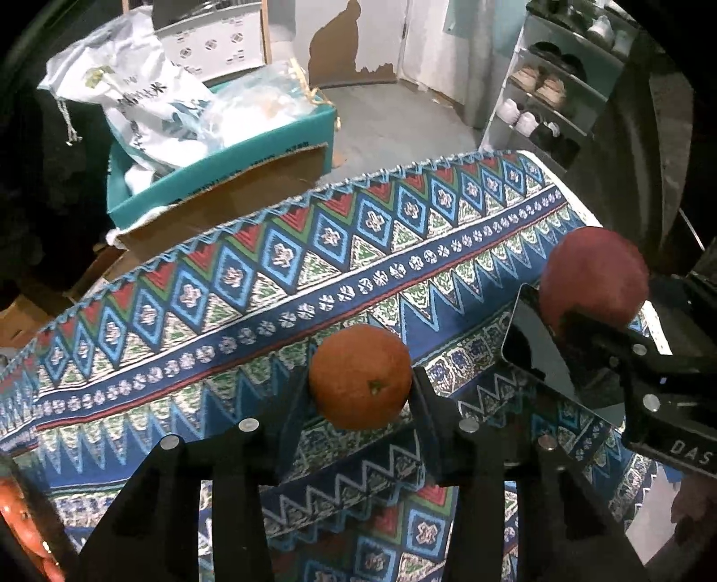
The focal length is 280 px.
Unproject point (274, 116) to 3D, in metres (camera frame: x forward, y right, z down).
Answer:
(0.324, -0.120, -0.271)

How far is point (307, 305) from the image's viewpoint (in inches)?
6.98

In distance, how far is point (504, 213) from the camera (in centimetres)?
23.2

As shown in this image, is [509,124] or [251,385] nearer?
[251,385]

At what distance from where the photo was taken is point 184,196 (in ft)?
0.938

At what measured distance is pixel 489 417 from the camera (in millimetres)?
159

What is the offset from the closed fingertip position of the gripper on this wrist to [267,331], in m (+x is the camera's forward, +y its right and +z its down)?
(0.038, -0.056, -0.016)

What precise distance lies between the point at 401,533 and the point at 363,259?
0.186 meters

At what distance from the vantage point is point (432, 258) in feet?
0.671

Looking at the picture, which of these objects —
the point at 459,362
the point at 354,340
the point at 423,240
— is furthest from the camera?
the point at 423,240

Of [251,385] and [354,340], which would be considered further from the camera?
[251,385]

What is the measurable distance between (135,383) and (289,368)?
11.3cm

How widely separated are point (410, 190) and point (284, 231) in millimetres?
108

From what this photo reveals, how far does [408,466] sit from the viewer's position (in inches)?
5.63

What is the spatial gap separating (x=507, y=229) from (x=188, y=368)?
0.285m

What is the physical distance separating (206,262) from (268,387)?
0.094m

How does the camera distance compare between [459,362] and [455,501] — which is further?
[459,362]

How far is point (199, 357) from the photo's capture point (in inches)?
6.05

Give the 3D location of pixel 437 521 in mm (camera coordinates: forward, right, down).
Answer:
(124, 50, 136)

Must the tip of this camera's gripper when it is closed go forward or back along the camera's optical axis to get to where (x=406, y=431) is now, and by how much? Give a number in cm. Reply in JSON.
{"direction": "forward", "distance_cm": 2.3}

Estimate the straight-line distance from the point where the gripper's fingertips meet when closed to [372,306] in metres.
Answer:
0.064

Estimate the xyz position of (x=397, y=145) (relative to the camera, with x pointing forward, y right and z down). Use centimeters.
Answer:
(92.0, 15.7, -59.5)

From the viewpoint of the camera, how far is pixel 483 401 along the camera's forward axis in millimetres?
164

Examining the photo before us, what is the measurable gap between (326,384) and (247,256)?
0.117 meters

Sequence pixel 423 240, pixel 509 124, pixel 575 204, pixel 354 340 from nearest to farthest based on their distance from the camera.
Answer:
pixel 354 340, pixel 423 240, pixel 575 204, pixel 509 124

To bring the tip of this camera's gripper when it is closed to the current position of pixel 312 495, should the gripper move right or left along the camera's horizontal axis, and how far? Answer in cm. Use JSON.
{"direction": "left", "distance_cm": 2.5}

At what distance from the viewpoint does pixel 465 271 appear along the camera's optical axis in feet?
0.674
